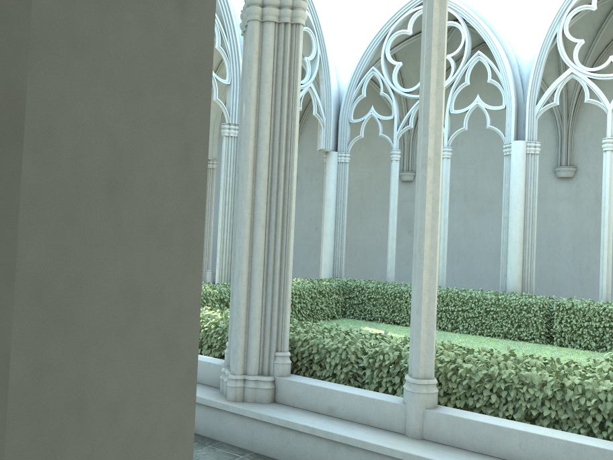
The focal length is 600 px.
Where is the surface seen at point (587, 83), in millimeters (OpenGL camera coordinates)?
(5598, 2914, -11881)

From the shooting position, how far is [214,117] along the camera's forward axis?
17619 mm

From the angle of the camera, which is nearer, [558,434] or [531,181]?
[558,434]

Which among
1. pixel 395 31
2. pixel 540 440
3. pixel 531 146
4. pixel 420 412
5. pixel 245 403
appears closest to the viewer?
pixel 540 440

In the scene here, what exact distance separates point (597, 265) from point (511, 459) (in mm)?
12835

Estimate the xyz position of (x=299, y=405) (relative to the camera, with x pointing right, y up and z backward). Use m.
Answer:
(-0.06, -1.53, -5.23)

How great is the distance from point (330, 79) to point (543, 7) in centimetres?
516

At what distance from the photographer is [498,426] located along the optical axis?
425 centimetres

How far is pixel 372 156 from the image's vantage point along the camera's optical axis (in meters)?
19.4

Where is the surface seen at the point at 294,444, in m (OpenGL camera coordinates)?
(-0.10, -1.75, -4.89)

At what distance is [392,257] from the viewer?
14.2 metres

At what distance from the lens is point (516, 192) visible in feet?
40.4

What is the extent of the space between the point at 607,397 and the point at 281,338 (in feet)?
8.67

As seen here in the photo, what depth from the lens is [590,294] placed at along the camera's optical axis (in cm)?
1555

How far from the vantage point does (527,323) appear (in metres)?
11.3

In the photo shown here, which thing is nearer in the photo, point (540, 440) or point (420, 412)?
point (540, 440)

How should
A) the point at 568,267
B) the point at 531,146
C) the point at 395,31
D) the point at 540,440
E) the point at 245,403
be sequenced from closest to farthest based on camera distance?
the point at 540,440
the point at 245,403
the point at 531,146
the point at 395,31
the point at 568,267

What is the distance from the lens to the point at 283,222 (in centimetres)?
546

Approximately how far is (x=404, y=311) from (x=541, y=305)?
9.28ft

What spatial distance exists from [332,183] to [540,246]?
610 cm

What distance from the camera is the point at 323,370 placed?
5.66m

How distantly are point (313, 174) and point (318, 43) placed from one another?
6.99m

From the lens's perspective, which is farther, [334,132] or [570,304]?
[334,132]
